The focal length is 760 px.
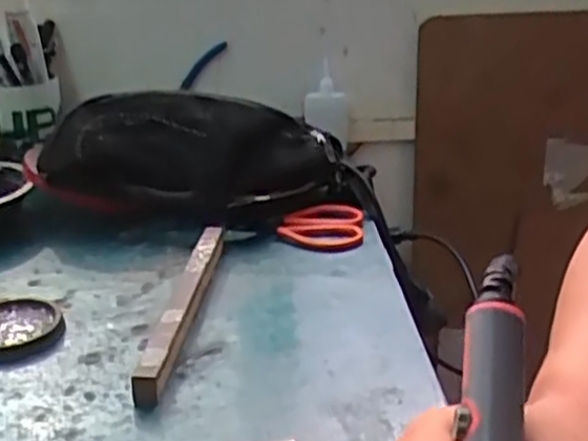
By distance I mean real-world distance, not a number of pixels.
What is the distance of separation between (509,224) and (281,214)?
0.375 metres

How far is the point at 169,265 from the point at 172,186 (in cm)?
7.1

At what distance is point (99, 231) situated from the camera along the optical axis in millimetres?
667

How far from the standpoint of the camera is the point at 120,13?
2.284 ft

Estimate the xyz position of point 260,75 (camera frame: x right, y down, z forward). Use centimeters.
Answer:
(-3.7, -16.1, 84.5)

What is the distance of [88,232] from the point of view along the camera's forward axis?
66.4 centimetres

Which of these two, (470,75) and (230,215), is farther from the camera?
(470,75)

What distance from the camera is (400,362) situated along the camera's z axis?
485 millimetres

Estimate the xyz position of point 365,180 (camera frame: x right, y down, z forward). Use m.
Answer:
(0.066, -0.037, 0.702)

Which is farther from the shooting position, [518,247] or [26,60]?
[518,247]

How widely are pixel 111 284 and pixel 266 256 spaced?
0.124 meters

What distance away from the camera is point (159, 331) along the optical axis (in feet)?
1.619

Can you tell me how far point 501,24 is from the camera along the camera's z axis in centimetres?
81.7

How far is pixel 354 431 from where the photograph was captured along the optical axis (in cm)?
43.1

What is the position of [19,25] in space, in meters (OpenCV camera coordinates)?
(-0.248, -0.176, 0.692)

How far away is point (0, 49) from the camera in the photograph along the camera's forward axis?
698 mm

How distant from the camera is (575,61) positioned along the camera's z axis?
2.757ft

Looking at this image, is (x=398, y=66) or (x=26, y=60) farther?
(x=398, y=66)

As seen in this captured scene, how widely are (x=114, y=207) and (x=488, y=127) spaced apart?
43.5 cm

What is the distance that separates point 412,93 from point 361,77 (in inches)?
2.85

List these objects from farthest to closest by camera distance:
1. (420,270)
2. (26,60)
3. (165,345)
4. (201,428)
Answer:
(420,270) > (26,60) > (165,345) > (201,428)

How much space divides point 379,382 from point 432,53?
448 millimetres

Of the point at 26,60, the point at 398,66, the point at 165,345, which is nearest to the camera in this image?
the point at 165,345
